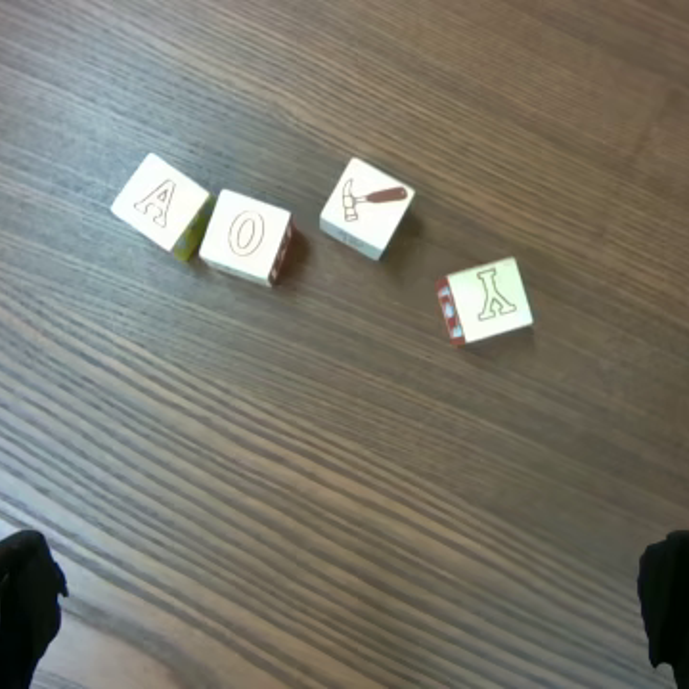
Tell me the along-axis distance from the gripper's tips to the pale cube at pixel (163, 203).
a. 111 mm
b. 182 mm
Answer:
b. 182 mm
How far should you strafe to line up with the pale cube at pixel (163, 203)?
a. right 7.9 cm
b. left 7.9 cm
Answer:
b. left 7.9 cm
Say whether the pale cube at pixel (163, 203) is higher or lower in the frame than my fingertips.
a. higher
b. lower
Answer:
a. higher
